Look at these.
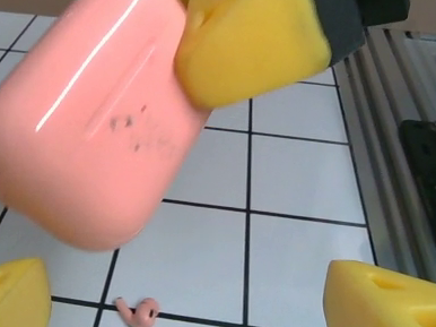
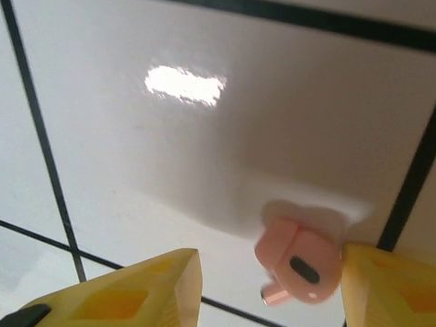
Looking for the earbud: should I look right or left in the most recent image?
right
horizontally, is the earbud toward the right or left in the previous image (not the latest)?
left
